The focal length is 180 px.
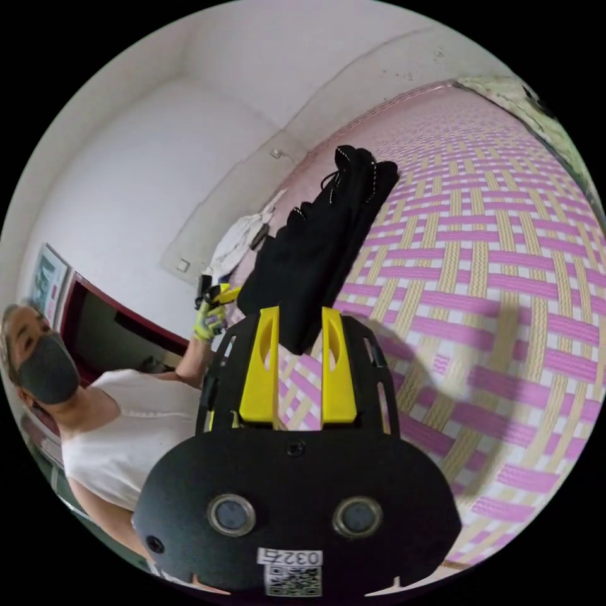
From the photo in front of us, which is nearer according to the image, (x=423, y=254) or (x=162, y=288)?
(x=423, y=254)

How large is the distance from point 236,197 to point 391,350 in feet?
5.639

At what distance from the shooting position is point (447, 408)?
0.083 metres

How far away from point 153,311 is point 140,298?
155 mm

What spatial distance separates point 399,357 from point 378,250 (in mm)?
138

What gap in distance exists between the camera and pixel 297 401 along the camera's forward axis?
188mm

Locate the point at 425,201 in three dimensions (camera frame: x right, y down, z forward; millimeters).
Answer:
(167, -144, 177)

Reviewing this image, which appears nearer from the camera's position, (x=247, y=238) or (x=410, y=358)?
(x=410, y=358)

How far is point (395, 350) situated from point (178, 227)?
1.643 metres

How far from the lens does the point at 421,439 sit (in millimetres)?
84

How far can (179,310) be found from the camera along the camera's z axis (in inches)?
51.44

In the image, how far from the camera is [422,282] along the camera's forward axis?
0.142 m

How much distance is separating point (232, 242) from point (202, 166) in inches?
37.19

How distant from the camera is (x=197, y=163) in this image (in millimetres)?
1089

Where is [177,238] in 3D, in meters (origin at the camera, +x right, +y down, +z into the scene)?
(-1.000, -0.578, 1.182)

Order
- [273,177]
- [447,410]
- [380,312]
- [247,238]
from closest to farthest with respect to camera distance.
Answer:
[447,410], [380,312], [247,238], [273,177]

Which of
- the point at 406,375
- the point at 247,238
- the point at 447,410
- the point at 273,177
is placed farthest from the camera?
the point at 273,177

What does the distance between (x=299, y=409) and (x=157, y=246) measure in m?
1.602

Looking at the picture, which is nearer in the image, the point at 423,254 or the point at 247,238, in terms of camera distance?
the point at 423,254

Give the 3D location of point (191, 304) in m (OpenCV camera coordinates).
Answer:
(-0.921, -0.041, 1.342)

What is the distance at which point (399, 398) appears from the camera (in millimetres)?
113

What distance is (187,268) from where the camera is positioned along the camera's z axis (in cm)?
127.4

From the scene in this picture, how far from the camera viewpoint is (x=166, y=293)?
1223mm
